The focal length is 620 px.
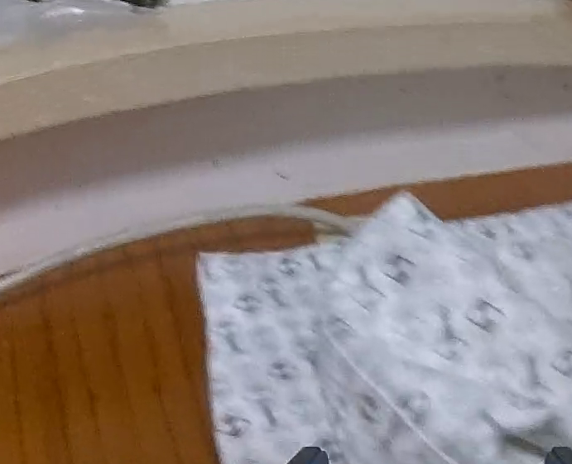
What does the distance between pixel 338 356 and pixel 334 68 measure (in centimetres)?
14.1

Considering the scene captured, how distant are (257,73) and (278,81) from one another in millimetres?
12

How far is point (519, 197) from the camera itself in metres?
0.376

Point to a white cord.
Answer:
(47,265)

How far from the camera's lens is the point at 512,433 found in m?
0.200

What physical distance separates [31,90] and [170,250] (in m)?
0.117

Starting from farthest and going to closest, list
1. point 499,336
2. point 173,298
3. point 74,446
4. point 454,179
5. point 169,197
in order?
point 454,179 → point 169,197 → point 173,298 → point 499,336 → point 74,446

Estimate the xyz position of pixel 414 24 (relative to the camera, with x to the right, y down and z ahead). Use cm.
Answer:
(6.1, -10.8, 30.4)

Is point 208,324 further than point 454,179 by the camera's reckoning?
No

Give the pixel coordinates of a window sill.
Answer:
[260,69]

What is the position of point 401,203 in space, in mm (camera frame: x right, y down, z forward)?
(59, -15, 318)

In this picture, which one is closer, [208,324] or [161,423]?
[161,423]

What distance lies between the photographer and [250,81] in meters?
0.289

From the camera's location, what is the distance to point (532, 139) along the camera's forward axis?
1.347 ft

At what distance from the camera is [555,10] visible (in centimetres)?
39.4

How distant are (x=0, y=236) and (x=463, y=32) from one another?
0.271 m

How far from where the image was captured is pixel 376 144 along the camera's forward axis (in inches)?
14.76

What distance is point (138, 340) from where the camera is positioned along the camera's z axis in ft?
0.876

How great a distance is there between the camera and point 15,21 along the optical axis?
0.310m
